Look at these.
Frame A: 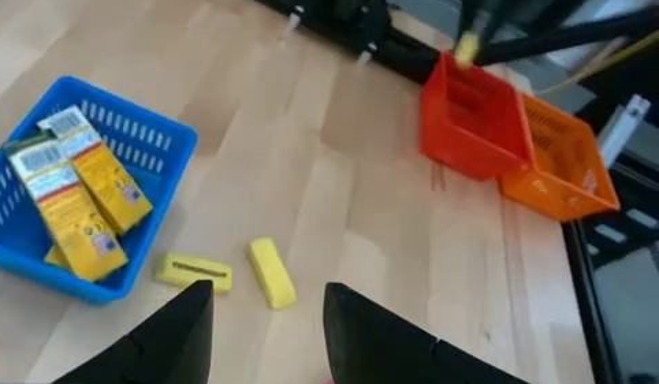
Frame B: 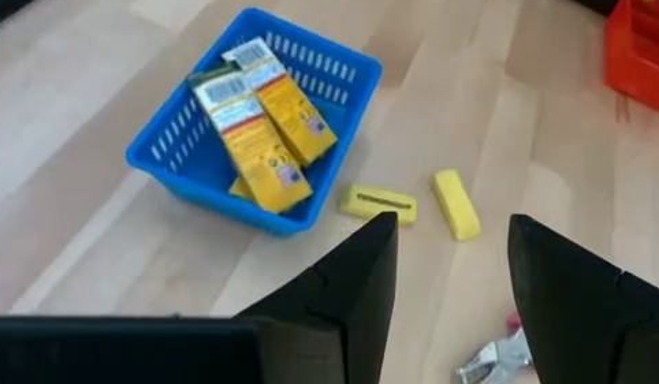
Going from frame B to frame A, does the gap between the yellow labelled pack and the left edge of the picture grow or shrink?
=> shrink
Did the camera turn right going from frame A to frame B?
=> no
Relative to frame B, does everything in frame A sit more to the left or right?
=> left
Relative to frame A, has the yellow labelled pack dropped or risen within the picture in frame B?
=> risen
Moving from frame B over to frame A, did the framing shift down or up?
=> up
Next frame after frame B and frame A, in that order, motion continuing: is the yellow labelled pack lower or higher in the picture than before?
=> lower
